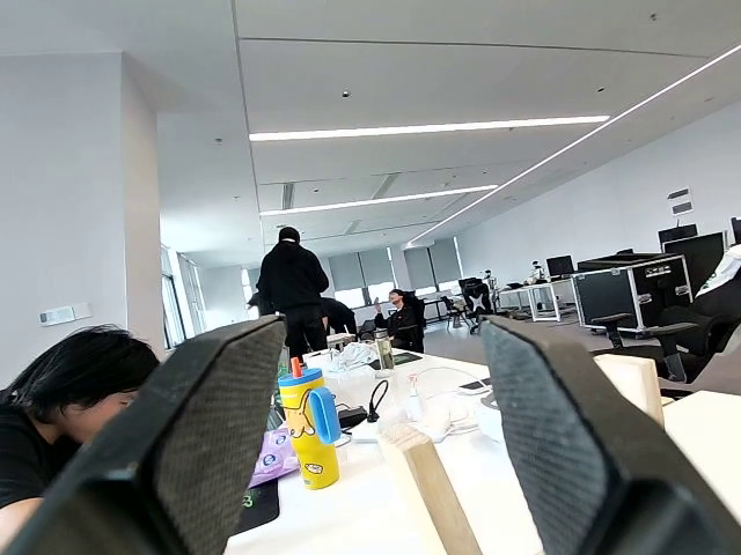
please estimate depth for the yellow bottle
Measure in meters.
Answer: 0.627 meters
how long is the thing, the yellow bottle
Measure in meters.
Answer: 0.212 meters
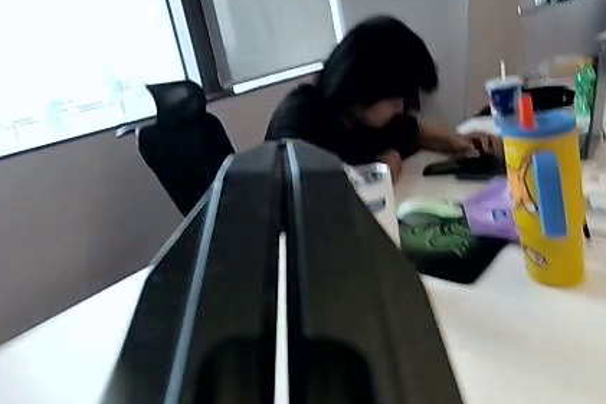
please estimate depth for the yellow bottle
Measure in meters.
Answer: 0.519 meters
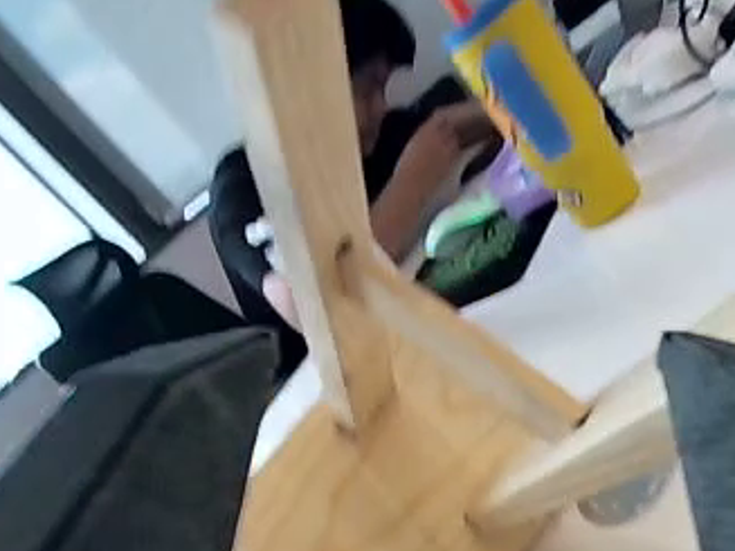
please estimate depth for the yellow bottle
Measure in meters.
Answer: 0.536 meters
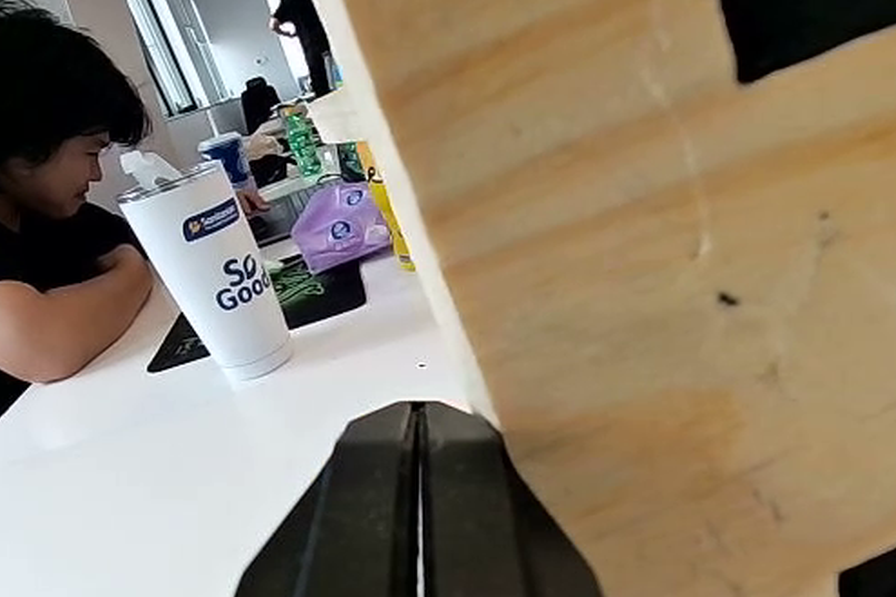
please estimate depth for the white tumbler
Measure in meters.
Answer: 0.414 meters
